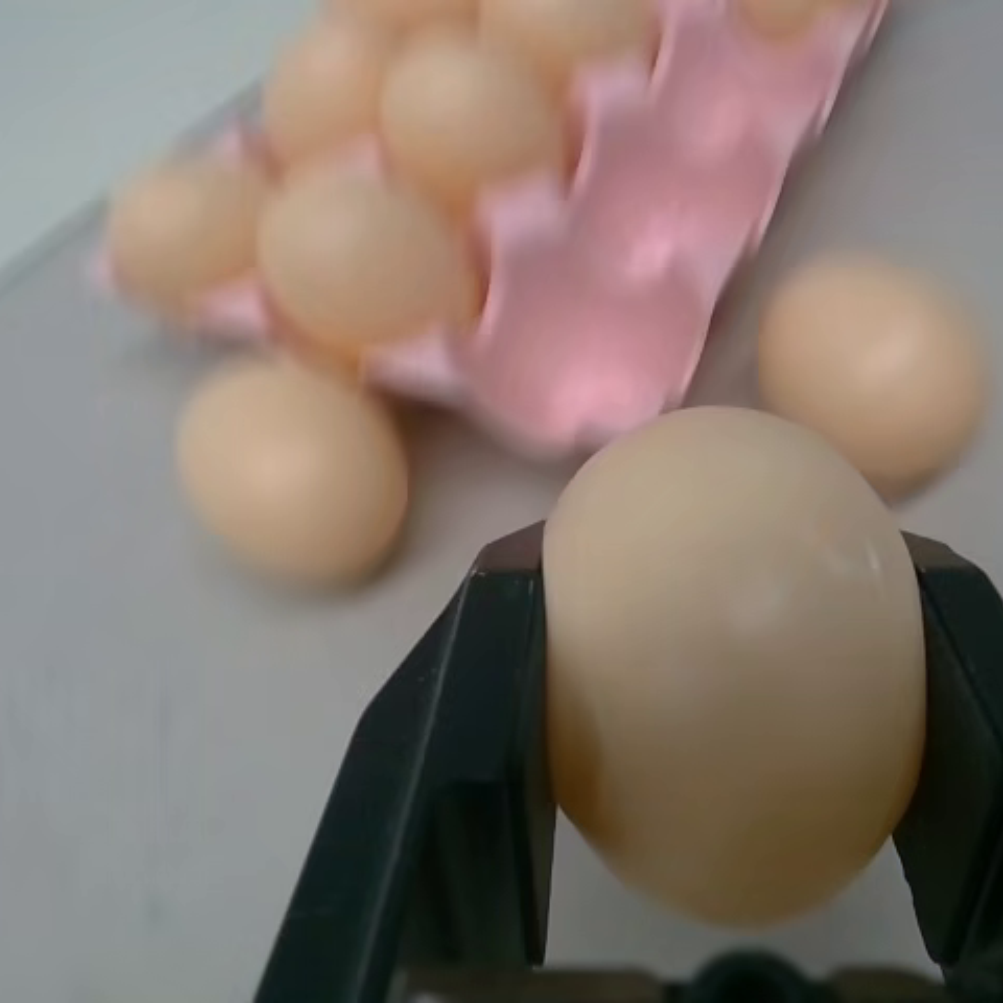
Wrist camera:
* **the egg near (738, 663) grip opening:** 3 cm
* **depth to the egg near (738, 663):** 7 cm
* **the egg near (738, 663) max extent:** 5 cm
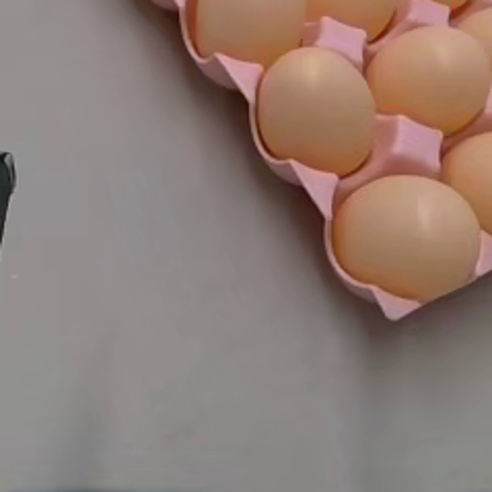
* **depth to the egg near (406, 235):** 24 cm
